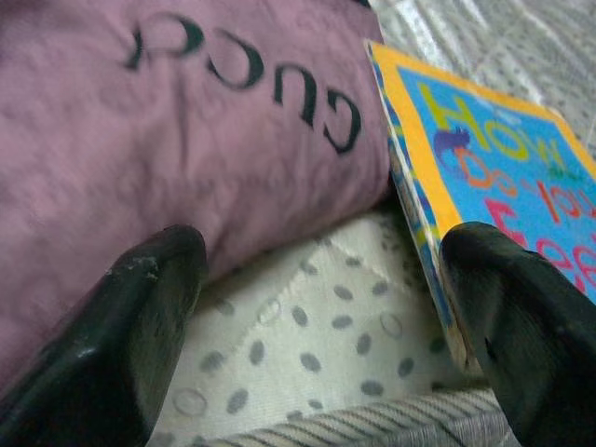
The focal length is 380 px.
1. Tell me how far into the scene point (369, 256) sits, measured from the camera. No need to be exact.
Around 18 cm.
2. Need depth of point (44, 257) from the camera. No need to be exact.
8 cm, roughly.
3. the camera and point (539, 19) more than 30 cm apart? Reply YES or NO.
YES
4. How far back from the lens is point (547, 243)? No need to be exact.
That's 18 cm.
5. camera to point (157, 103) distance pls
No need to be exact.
It's 11 cm away.
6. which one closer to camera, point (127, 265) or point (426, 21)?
That would be point (127, 265).
